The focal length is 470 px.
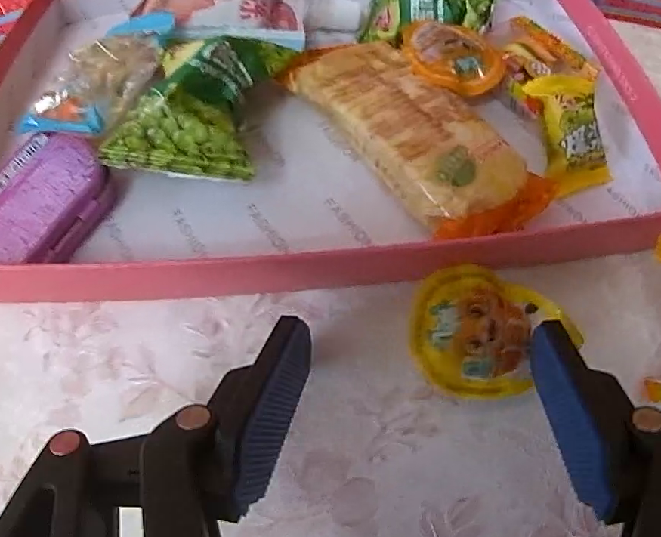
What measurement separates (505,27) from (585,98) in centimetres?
5.3

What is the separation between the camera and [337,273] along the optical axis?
0.13 meters

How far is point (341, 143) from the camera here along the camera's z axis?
167mm

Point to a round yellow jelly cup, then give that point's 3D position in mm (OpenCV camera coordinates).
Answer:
(475,334), at (38, 18, 119)

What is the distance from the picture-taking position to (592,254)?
14.0 centimetres

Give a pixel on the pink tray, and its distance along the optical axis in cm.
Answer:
(301, 270), 12.2 cm

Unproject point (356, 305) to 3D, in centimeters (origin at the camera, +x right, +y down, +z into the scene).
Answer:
(0.8, 1.1, 14.0)

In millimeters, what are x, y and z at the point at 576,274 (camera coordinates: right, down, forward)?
(83, 4, 141)

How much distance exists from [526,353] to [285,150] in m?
0.11

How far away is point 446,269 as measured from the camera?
4.98 inches

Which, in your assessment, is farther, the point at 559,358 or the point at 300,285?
the point at 300,285

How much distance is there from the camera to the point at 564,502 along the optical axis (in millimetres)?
111

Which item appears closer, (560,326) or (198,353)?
(560,326)

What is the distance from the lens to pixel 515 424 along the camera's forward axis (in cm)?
12.2

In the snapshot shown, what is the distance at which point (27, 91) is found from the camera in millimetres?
182

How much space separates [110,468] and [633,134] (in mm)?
206

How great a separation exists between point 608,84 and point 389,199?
117 millimetres

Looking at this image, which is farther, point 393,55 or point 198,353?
point 393,55

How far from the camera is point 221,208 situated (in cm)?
15.5
